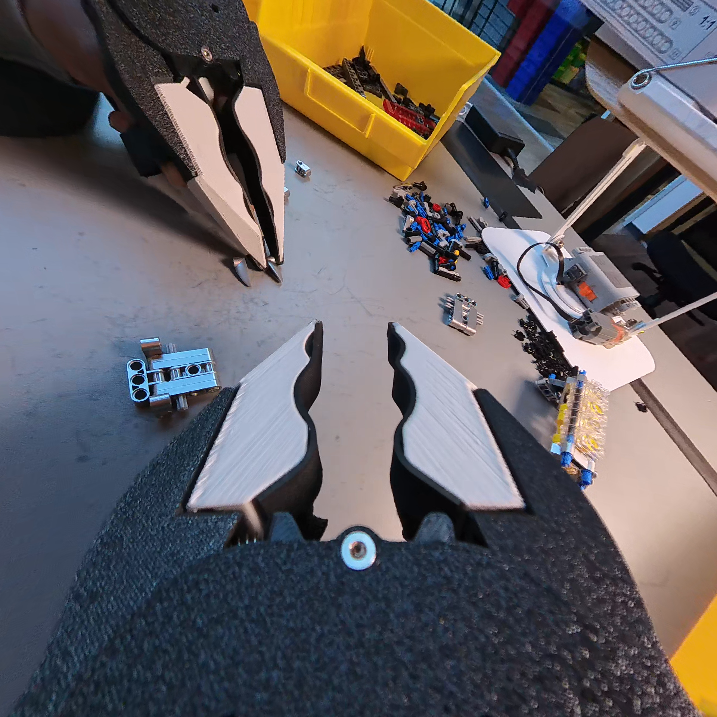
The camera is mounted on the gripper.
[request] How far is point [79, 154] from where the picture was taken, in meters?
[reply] About 0.209 meters from the camera.
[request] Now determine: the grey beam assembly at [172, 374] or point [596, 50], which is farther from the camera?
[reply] Point [596, 50] is the farther one.
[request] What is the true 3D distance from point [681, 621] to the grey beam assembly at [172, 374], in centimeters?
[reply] Just about 35.6 centimeters.
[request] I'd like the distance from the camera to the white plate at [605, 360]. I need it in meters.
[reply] 0.320 meters, roughly.
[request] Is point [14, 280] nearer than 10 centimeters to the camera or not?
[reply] No
